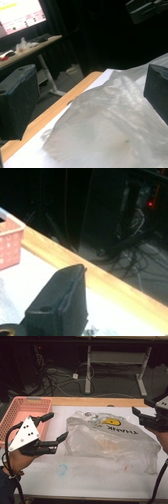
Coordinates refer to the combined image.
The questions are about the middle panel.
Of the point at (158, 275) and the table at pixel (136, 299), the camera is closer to the table at pixel (136, 299).
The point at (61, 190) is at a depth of 1.6 meters.
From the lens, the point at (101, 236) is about 1.8 meters away.
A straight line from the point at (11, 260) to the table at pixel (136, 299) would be 0.3 meters long.
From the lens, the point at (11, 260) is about 0.6 meters away.
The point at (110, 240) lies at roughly 1.9 meters from the camera.
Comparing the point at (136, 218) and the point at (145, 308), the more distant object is the point at (136, 218).
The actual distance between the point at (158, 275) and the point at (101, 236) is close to 0.5 meters.
